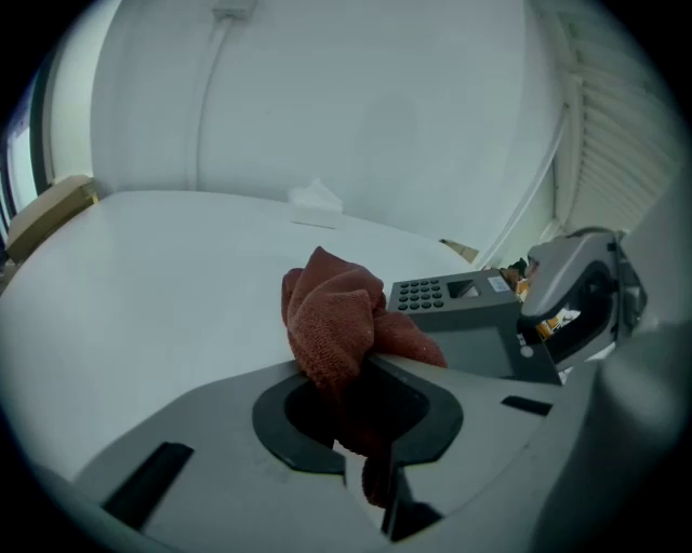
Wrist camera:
- the spot at [278, 235] camera range (centimeters): 25
- the spot at [226, 175] camera range (centimeters): 32
- the spot at [451, 244] camera range (centimeters): 87
- the spot at [278, 302] camera range (centimeters): 16
